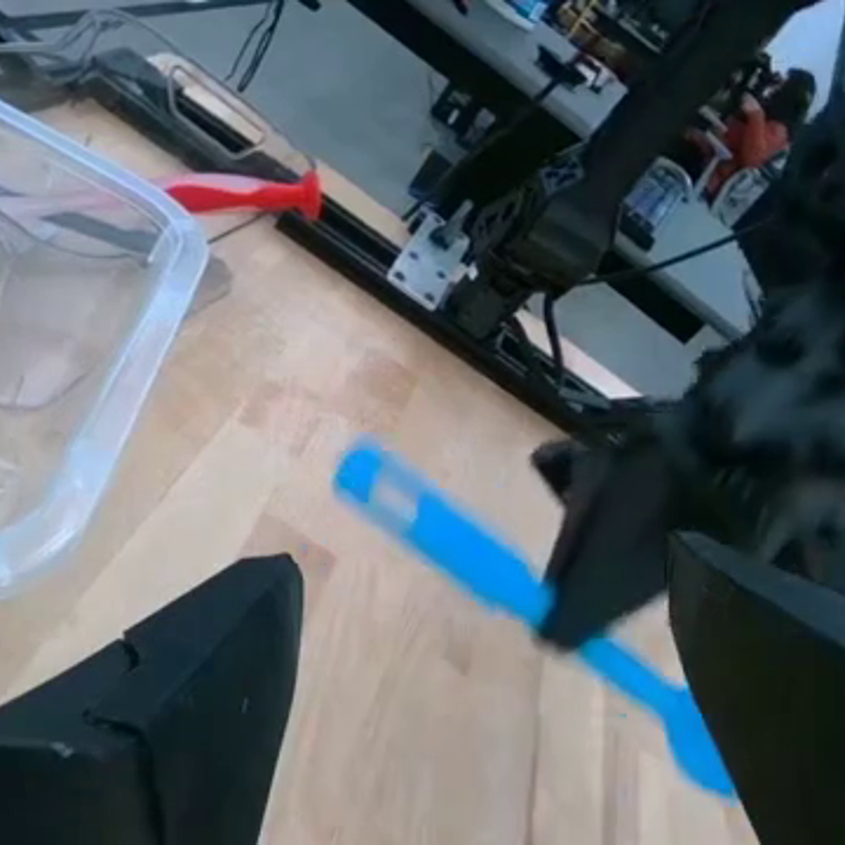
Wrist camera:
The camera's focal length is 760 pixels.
the red brush at (205, 191) depth estimate: 44cm
the red brush at (205, 191) sideways distance from gripper: 13cm left
EE-frame vertical error the red brush at (205, 191): 4cm up
